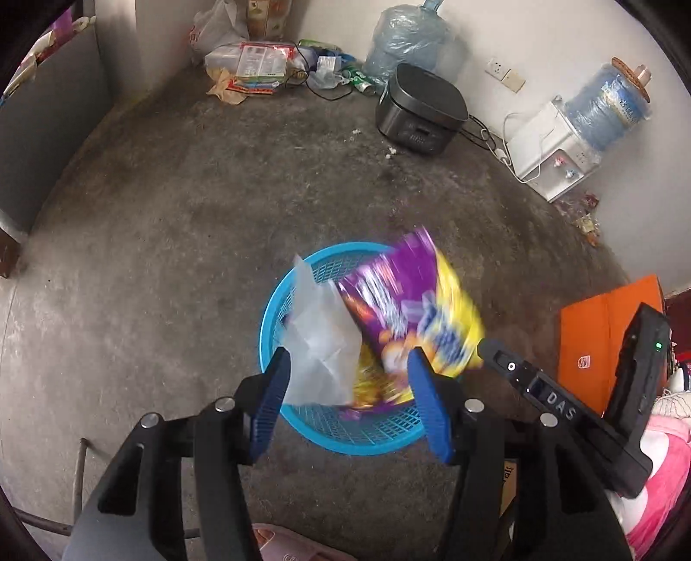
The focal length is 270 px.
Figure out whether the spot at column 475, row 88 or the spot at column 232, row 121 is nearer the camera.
the spot at column 232, row 121
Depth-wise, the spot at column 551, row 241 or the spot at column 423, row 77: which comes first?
the spot at column 423, row 77
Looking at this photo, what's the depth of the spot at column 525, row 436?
64 millimetres
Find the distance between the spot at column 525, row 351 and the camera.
637 millimetres
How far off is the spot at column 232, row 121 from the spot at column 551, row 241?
1225 millimetres
